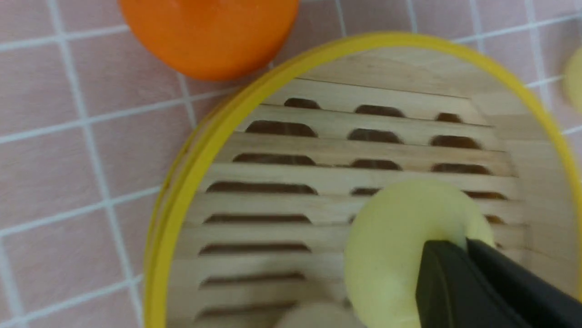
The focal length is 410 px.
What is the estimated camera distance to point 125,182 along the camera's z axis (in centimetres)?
18.5

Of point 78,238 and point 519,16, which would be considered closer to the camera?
point 78,238

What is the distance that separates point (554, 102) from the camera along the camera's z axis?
279 mm

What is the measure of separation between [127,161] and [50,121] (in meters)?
0.035

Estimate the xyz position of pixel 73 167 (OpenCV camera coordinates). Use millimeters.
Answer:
(-95, -1, 178)

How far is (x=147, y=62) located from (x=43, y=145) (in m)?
0.056

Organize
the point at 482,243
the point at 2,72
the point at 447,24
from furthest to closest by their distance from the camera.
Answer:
the point at 447,24
the point at 2,72
the point at 482,243

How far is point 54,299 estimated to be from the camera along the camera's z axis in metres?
0.177

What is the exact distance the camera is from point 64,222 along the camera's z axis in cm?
17.7

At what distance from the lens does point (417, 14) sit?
237 millimetres

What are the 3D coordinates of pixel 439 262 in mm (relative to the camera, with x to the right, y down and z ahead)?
(36, 23, 102)

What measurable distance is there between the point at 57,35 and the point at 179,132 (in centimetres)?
6.4

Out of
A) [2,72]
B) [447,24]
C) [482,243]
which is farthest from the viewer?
[447,24]

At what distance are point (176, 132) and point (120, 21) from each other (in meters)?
0.054

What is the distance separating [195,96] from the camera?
193 mm

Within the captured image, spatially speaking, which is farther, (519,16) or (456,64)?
(519,16)

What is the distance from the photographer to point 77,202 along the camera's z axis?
0.179 meters

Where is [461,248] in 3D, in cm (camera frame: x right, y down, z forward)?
(4.5, 2.1, 11.0)

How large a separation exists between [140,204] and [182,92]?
5.5 centimetres

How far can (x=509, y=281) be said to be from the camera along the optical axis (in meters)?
0.092

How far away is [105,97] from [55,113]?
0.021 m

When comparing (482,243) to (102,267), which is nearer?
(482,243)

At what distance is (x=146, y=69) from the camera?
0.187 metres
